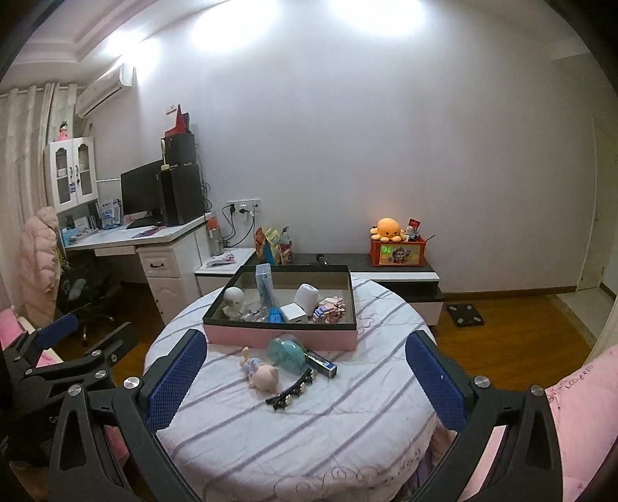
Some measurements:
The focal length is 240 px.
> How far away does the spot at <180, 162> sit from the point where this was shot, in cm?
122 centimeters.
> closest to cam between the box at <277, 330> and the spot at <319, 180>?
The box at <277, 330>.
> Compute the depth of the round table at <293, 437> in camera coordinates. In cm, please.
24 centimeters.
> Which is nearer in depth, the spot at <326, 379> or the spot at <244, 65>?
The spot at <326, 379>.
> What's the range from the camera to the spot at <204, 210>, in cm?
154 centimeters.
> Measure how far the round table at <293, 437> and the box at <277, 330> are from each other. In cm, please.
18 centimeters.
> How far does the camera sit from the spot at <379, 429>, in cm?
24 centimeters.
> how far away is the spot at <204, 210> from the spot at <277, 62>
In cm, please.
115 centimeters.
